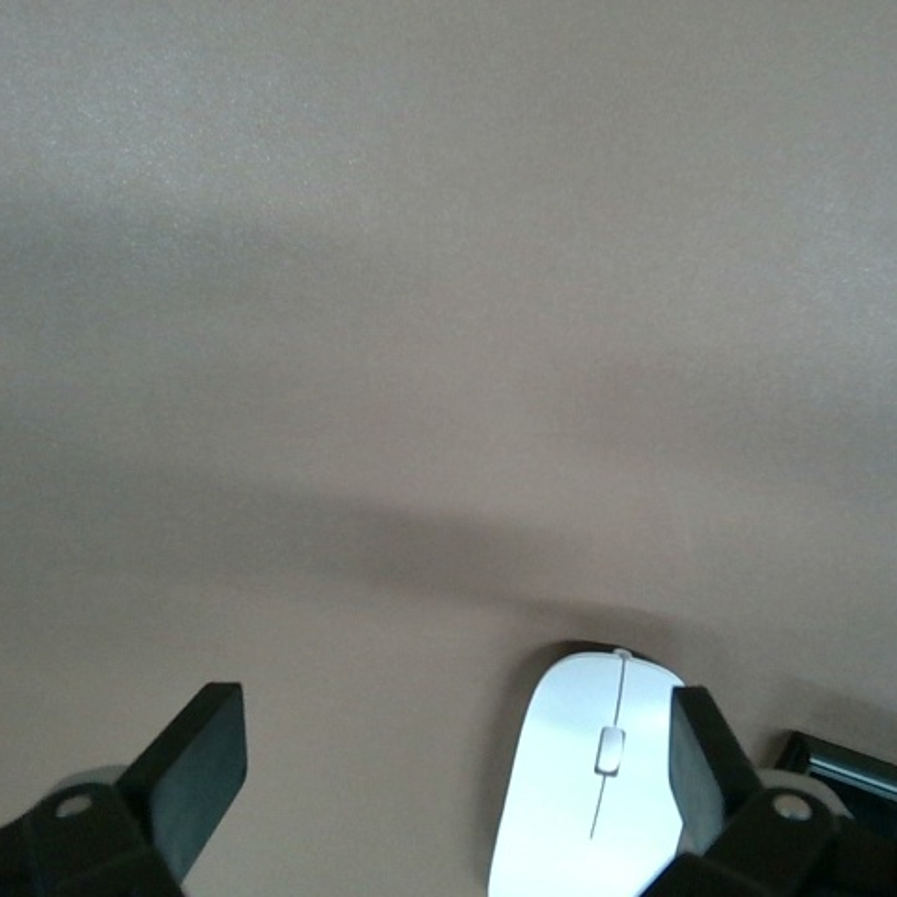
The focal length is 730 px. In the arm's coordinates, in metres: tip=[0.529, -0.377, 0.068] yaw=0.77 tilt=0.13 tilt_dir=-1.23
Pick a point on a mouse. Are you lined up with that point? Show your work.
Mouse: pixel (591, 826)
Where the gripper would land: (483, 600)
Gap right in the image ≈ 0.034 m
Gap up in the image ≈ -0.067 m
Image right, in the arm's axes = (cos(yaw), sin(yaw)) = (cos(0.77), sin(0.77)) = (0.718, 0.696)
Image up, in the arm's axes = (-sin(yaw), cos(yaw)) = (-0.696, 0.718)
Move = gap right · image right + gap up · image up = 0.034 · (0.718, 0.696) + (-0.067) · (-0.696, 0.718) = (0.071, -0.024) m
New position = tip + move = (0.529, -0.377) + (0.071, -0.024) = (0.600, -0.401) m
Distance to move = √(0.071² + (-0.024)²) = 0.075 m
Lined up (within 0.02 m)? 0.075 ≥ 0.02, so no
